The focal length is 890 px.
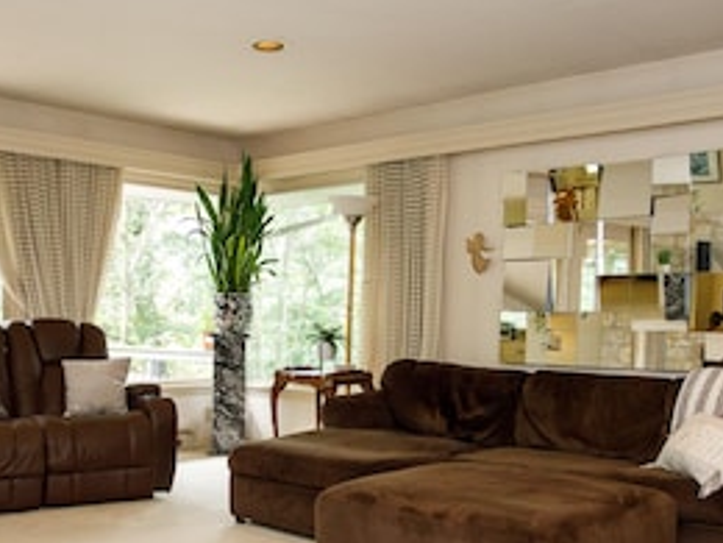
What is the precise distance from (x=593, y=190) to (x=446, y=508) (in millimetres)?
2752

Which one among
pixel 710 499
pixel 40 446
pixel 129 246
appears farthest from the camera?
pixel 129 246

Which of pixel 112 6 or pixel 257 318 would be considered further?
pixel 257 318

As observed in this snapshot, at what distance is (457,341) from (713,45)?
2.22m

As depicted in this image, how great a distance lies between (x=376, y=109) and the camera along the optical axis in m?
6.14

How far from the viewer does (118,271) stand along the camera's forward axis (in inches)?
271

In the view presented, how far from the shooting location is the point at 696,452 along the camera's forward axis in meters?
3.64

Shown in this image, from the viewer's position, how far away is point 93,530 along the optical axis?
13.7 feet

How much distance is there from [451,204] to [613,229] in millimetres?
1165

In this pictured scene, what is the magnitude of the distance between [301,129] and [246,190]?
29.6 inches

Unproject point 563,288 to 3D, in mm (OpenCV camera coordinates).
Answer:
(1151, 114, 5225)

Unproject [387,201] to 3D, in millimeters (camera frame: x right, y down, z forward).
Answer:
(165, -450, 6115)

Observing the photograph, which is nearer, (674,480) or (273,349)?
(674,480)

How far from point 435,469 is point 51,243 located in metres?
3.57

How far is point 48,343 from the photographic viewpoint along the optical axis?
17.6ft

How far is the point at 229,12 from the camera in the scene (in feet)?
13.6

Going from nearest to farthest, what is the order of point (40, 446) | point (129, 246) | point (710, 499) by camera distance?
1. point (710, 499)
2. point (40, 446)
3. point (129, 246)

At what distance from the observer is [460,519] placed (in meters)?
2.87

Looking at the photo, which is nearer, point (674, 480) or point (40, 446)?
point (674, 480)

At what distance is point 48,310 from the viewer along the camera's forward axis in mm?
5971

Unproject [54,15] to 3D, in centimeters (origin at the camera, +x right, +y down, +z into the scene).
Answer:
(-143, -117, 418)

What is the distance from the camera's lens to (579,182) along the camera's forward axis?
525 centimetres

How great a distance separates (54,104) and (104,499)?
9.15ft
